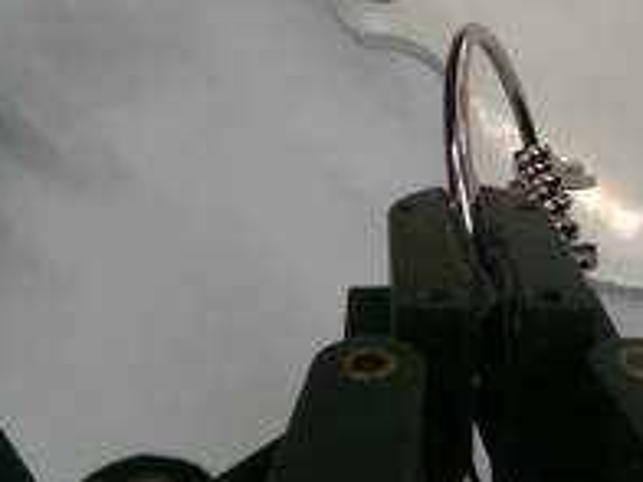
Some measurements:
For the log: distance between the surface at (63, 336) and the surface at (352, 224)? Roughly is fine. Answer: Around 169 mm.
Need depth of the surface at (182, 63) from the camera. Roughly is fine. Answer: Around 410 mm.
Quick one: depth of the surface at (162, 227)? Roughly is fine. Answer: Around 390 mm.
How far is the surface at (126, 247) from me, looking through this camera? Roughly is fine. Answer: Around 395 mm.
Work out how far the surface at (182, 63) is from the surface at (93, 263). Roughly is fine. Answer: Around 121 mm.
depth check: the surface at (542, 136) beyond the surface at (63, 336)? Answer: No.
